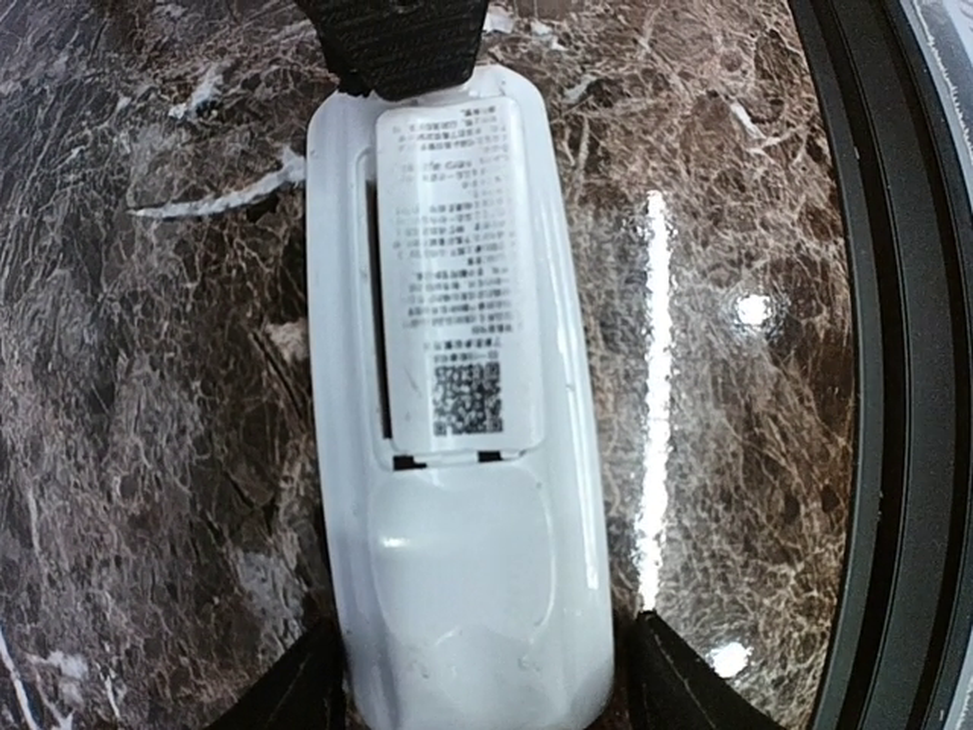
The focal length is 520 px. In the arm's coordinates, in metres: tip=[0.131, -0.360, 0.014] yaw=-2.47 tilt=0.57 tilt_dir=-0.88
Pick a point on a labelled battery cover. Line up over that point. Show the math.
Labelled battery cover: at (458, 251)
Going straight down, the gripper lands at: (486, 643)
Gap right in the picture ≈ -0.003 m
Gap up in the picture ≈ 0.069 m
Picture right, in the arm's axes = (cos(yaw), sin(yaw)) = (cos(-2.47), sin(-2.47)) = (-0.783, -0.622)
Picture up, in the arm's axes = (-sin(yaw), cos(yaw)) = (0.622, -0.783)
Move = gap right × picture right + gap up × picture up = -0.003 × (-0.783, -0.622) + 0.069 × (0.622, -0.783) = (0.045, -0.052) m
New position = tip + move = (0.131, -0.360) + (0.045, -0.052) = (0.176, -0.412) m
Length of the move = √(0.045² + (-0.052)²) = 0.069 m
Lined up before moving (within 0.02 m)? 0.069 ≥ 0.02, so no
